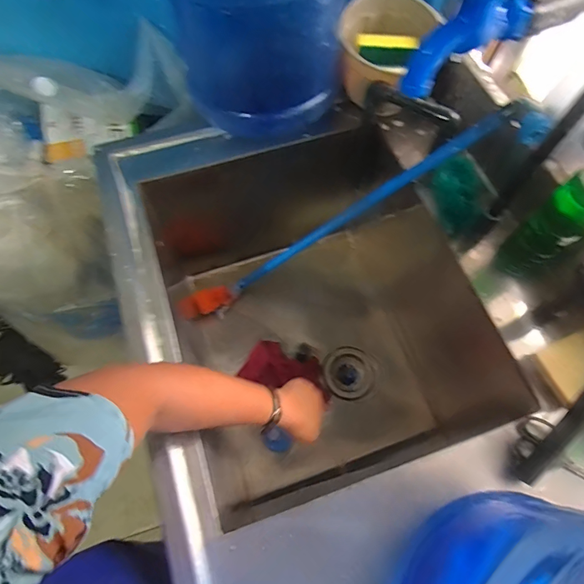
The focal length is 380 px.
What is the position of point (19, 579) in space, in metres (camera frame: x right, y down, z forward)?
(-0.129, 0.136, 0.182)

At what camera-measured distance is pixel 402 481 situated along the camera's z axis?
1.488ft

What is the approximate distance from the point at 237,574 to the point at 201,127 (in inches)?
26.14

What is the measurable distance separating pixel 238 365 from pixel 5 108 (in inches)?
27.17

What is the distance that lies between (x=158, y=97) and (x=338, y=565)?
31.02 inches

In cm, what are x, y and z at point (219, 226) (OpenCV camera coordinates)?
(-16.4, -14.7, 86.7)

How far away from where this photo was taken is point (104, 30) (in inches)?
33.34

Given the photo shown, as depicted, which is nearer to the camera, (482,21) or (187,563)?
(482,21)

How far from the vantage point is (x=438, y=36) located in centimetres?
23.5

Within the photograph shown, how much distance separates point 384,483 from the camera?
455 millimetres

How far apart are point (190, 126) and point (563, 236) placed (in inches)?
23.52

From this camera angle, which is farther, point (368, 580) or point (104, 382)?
point (368, 580)

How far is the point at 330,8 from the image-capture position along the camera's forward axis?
20.03 inches

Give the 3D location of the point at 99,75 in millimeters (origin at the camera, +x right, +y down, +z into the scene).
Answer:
(-331, -373, 660)

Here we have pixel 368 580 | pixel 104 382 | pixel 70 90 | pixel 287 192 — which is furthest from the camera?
pixel 287 192

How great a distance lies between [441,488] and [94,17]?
1042 millimetres

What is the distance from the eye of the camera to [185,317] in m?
0.849

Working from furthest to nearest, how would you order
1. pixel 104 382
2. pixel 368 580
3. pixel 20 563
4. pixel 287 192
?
1. pixel 287 192
2. pixel 368 580
3. pixel 104 382
4. pixel 20 563

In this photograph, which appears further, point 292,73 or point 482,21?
point 292,73

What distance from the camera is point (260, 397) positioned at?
486mm

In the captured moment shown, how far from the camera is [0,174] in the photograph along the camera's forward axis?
67.2 centimetres

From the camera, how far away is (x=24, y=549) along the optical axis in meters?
0.184

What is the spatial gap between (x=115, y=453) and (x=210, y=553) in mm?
221
